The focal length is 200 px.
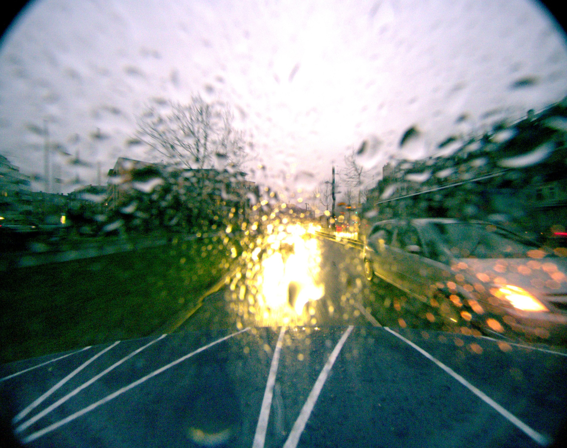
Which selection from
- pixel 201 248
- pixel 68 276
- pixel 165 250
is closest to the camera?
pixel 68 276

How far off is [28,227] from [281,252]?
58.3m

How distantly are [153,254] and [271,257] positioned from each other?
6056mm

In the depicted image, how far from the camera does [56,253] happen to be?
29.3 feet

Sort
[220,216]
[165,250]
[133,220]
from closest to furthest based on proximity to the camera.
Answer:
[165,250] < [133,220] < [220,216]

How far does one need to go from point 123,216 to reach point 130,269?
21168 mm

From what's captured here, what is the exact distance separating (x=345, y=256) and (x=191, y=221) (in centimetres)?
3677

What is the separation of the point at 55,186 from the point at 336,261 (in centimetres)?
1297

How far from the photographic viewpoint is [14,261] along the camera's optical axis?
7313 mm

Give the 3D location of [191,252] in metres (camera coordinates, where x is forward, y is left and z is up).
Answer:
(10.60, 4.98, -1.40)

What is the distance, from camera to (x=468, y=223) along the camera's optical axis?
250 inches

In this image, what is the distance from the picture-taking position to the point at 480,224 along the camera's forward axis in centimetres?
533

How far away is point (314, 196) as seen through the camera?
27.6 metres

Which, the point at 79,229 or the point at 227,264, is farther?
the point at 79,229

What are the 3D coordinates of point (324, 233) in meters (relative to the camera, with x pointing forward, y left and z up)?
(26.37, -5.35, -0.95)

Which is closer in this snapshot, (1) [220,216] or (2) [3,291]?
(2) [3,291]

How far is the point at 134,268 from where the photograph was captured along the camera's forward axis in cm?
672

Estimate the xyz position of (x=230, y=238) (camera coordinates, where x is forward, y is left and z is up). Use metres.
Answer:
(20.80, 5.60, -1.23)

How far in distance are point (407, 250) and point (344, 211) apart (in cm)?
1560

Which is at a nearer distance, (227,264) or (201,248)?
(227,264)

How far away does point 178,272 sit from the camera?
20.8ft

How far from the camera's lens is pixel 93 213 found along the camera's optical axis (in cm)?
1878

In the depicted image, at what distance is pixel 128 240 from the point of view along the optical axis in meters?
16.0
